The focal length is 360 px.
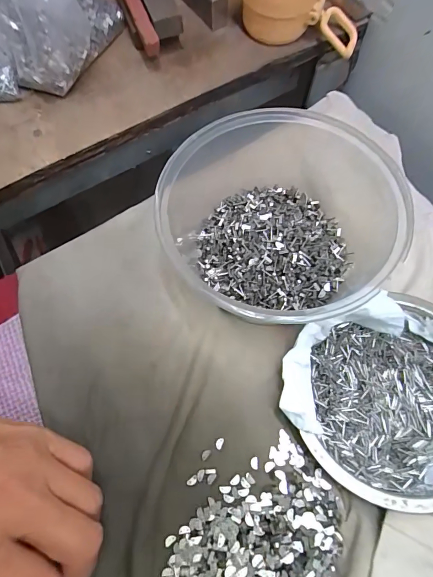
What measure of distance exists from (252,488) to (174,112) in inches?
11.08

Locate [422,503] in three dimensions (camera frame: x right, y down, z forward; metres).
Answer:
(0.107, 0.112, 0.187)

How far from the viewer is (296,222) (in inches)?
9.82

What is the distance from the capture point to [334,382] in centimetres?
23.0

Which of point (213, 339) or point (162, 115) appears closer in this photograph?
point (213, 339)

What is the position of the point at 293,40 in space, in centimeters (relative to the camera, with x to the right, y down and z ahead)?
(6.8, -21.8, 31.6)

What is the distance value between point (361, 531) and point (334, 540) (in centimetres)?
1.5

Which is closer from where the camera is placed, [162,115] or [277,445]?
[277,445]

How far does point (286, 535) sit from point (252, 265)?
0.524 ft

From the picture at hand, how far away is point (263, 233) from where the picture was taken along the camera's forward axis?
246mm

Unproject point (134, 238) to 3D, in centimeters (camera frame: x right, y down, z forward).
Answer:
(-6.5, -3.9, 28.3)

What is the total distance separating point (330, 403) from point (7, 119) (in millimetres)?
323

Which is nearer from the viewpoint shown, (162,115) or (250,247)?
(250,247)

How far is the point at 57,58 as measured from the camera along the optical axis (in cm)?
28.2

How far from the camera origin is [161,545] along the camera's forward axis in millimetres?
199

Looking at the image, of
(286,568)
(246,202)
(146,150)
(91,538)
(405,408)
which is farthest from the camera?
(146,150)

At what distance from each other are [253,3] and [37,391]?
13.25 inches

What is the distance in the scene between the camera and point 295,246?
0.788 ft

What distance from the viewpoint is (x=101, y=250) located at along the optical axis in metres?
0.283

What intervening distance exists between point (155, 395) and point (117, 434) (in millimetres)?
32

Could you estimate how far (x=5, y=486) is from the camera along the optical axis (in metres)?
0.162

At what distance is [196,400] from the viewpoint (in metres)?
0.227

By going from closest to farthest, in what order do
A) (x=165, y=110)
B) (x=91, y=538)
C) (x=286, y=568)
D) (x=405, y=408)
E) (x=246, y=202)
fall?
(x=91, y=538) < (x=286, y=568) < (x=405, y=408) < (x=246, y=202) < (x=165, y=110)
